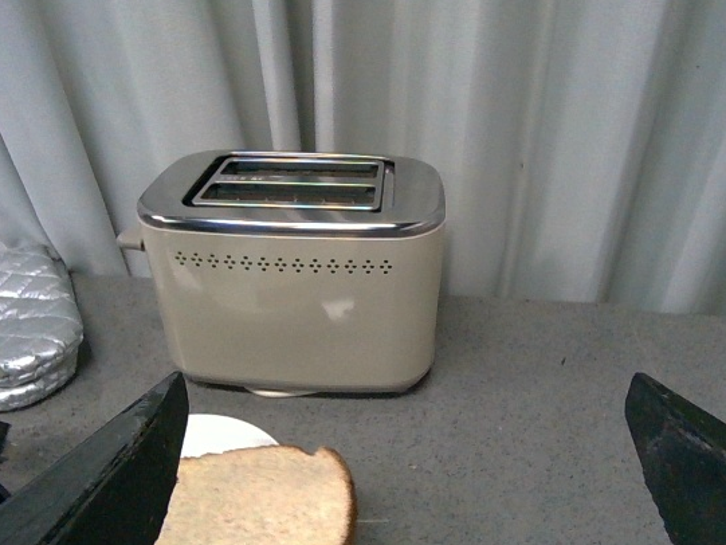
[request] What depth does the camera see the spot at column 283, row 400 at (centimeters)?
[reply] The camera is 48.2 centimeters from the spot at column 283, row 400.
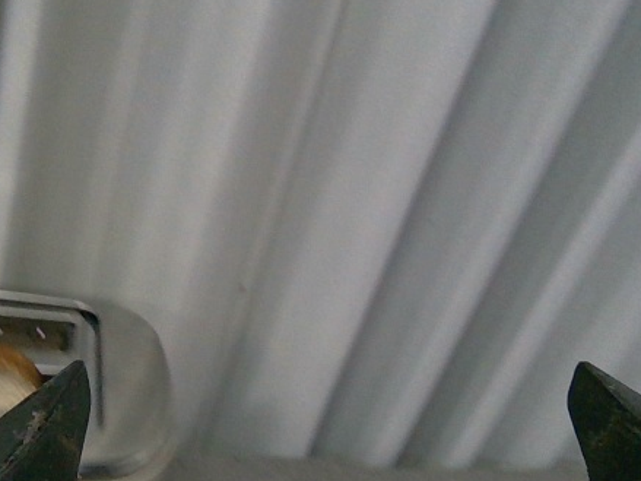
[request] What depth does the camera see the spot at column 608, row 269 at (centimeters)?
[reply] The camera is 60.1 centimeters from the spot at column 608, row 269.
